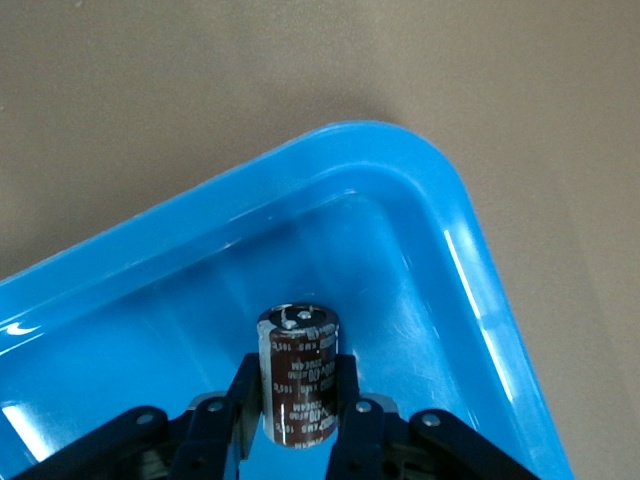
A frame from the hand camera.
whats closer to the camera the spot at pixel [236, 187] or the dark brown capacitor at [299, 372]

the spot at pixel [236, 187]

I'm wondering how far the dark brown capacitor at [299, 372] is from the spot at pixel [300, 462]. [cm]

6.6 centimetres

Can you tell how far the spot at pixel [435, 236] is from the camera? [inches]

4.8 inches

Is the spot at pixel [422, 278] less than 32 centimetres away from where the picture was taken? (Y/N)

Y

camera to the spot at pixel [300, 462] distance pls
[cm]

17.4 centimetres

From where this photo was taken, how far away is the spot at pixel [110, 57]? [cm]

14.2 centimetres

